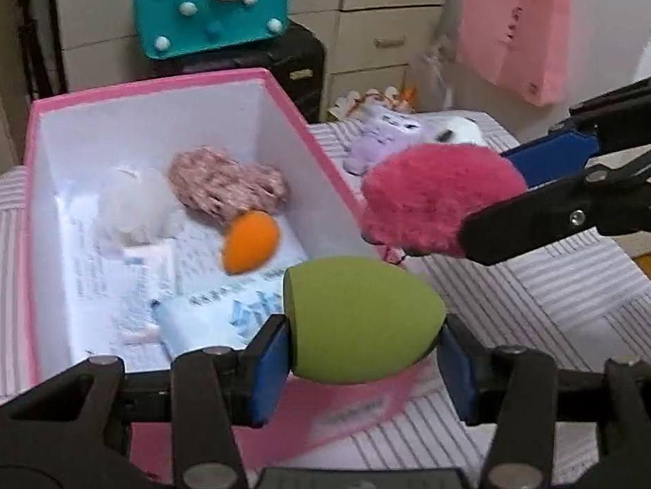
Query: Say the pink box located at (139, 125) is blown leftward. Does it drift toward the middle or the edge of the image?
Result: the edge
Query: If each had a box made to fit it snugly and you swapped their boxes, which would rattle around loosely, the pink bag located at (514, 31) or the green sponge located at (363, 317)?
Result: the green sponge
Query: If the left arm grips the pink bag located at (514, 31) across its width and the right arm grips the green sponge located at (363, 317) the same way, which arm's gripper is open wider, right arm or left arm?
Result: left arm
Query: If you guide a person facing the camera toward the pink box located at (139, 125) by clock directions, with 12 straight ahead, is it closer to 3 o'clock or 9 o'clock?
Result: 3 o'clock
